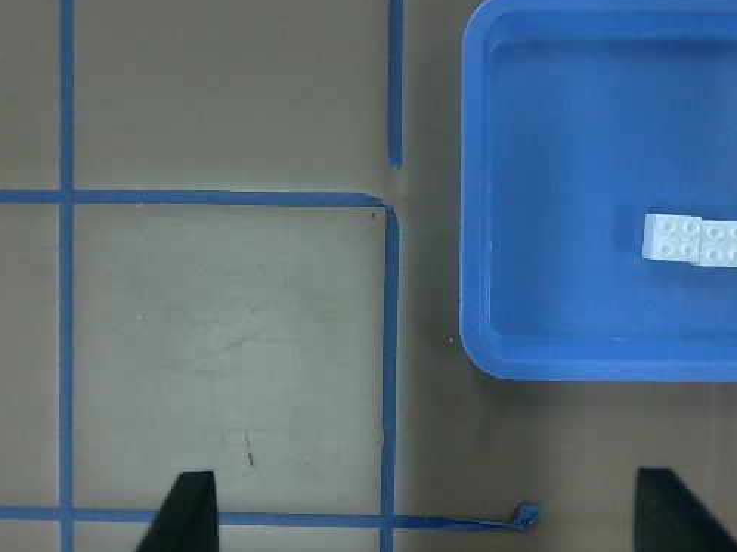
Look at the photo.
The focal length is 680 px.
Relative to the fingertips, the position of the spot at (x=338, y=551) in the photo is lower.
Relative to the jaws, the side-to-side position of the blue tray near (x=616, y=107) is 159 millimeters to the right.
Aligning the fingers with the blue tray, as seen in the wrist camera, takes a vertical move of 109 millimeters up.
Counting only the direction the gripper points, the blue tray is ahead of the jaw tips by 352 millimeters.
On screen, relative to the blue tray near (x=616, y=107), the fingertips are lower.
